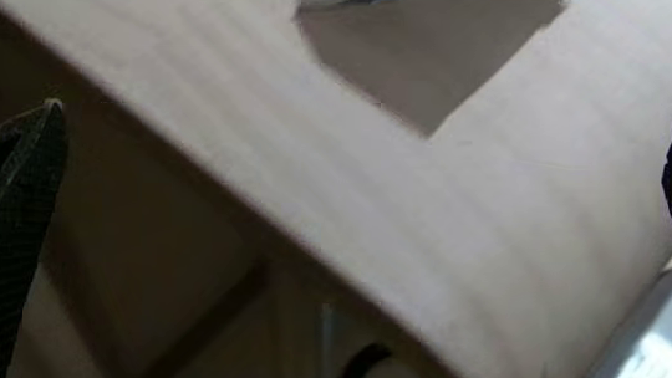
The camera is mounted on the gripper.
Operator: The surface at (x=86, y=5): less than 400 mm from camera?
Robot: Yes
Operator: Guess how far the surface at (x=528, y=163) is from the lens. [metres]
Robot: Approximately 0.203 m.
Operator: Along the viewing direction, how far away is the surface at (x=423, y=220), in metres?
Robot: I'd say 0.193 m.
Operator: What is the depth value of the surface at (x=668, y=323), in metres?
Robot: Looks like 0.778 m.
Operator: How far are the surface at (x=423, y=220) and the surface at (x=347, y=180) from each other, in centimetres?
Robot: Looks like 2.1 cm.
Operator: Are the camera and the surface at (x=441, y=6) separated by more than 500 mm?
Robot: No
